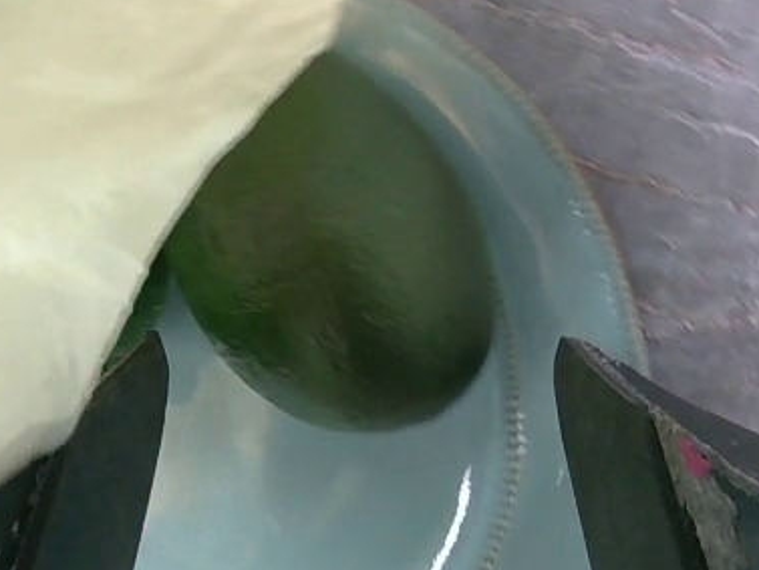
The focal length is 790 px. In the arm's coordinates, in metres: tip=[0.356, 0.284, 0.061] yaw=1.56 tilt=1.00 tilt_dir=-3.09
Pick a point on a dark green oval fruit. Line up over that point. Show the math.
Dark green oval fruit: at (325, 274)
Spot straight below the gripper: (360, 363)
Error right in the picture ~ -0.005 m
Error up in the picture ~ 0.016 m
Picture right, in the arm's axes = (cos(yaw), sin(yaw)) = (cos(1.56), sin(1.56)) = (0.011, 1.000)
Picture up, in the arm's axes = (-sin(yaw), cos(yaw)) = (-1.000, 0.011)
Move = error right * picture right + error up * picture up = -0.005 * (0.011, 1.000) + 0.016 * (-1.000, 0.011) = (-0.016, -0.005) m
New position = tip + move = (0.356, 0.284) + (-0.016, -0.005) = (0.340, 0.279) m
Distance to move = sqrt((-0.016)**2 + (-0.005)**2) = 0.017 m
Lined up before the move (within 0.02 m)? 0.017 < 0.02, so yes
